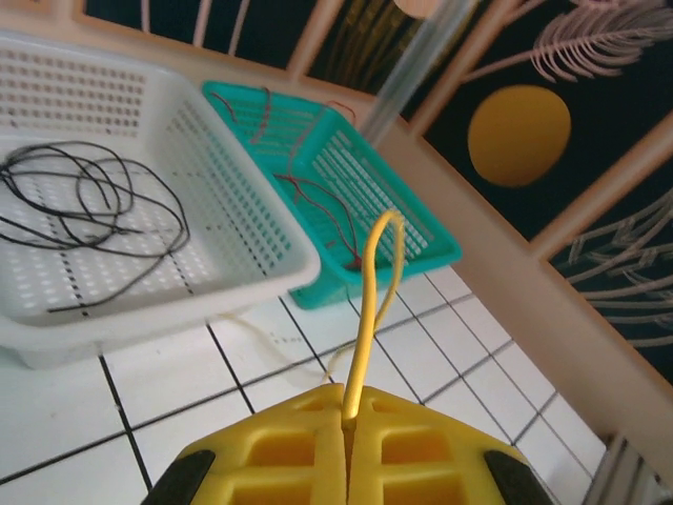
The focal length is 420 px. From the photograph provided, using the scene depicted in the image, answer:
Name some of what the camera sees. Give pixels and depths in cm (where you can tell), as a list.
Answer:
- teal basket (421, 247): 61.0 cm
- yellow cable (366, 305)
- white basket (242, 226): 44.9 cm
- black cables (95, 200)
- red cables (315, 200)

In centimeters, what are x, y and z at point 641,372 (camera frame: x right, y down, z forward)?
(48.0, 18.4, 64.2)

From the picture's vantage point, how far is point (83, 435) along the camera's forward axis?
29.4 cm

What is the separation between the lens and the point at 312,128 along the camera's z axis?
69.6cm

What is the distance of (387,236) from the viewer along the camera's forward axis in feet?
2.092

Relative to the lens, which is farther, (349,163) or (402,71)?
(402,71)

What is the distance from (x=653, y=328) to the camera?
2.059ft

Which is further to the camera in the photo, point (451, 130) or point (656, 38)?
point (451, 130)

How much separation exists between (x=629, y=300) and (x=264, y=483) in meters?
0.754

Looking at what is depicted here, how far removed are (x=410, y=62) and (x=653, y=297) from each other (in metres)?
0.596

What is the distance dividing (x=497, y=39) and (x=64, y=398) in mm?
820

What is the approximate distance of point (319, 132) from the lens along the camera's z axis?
70.2 cm

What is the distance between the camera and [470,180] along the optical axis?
31.62 inches

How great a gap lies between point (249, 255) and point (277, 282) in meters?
0.106

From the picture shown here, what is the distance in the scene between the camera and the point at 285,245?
414 mm

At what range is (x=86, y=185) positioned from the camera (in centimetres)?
44.5

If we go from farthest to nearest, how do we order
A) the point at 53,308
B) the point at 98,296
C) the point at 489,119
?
1. the point at 489,119
2. the point at 98,296
3. the point at 53,308

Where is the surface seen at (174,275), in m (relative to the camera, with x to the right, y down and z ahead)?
(-0.165, 0.021, 0.427)
